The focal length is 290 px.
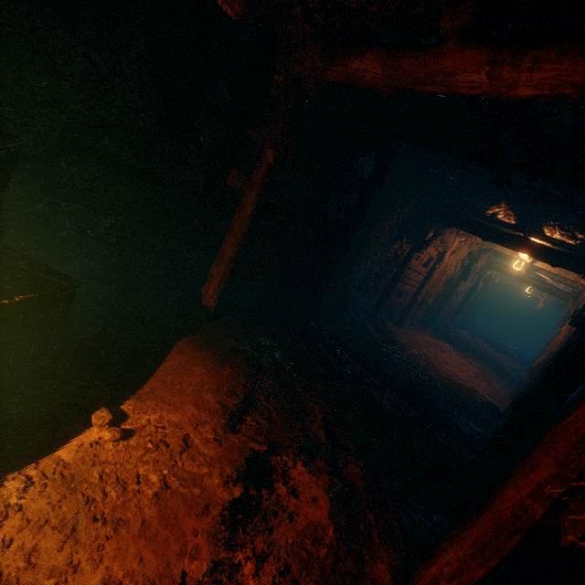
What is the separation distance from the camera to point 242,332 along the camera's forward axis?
198 inches

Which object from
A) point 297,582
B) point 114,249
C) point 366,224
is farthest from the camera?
point 366,224

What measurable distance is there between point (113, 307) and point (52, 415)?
1.96m

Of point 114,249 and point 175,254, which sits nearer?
point 114,249

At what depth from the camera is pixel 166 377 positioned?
337 cm

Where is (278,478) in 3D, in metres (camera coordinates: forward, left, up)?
(2.74, 0.13, -1.74)

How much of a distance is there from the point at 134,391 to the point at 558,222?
28.2 ft

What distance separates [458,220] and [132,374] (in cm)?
813

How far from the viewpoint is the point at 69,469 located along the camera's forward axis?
6.86 ft

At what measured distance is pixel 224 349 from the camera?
4223mm

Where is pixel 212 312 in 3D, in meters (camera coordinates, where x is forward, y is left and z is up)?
(4.88, 1.33, -0.33)

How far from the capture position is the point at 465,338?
1628cm

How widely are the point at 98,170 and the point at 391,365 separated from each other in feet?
21.9

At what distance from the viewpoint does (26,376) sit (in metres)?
2.40

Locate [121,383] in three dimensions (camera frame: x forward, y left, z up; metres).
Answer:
(3.03, 1.77, -0.94)

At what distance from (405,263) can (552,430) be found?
7.41 m

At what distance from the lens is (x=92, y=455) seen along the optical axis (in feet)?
7.47

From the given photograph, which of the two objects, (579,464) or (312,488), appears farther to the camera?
(312,488)

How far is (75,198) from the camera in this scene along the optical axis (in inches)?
139

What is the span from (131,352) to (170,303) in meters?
1.60

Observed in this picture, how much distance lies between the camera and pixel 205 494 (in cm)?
239

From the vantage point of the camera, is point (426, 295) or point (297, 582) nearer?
point (297, 582)

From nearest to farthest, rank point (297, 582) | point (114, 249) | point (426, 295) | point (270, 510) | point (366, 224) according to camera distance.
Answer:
point (297, 582), point (270, 510), point (114, 249), point (366, 224), point (426, 295)
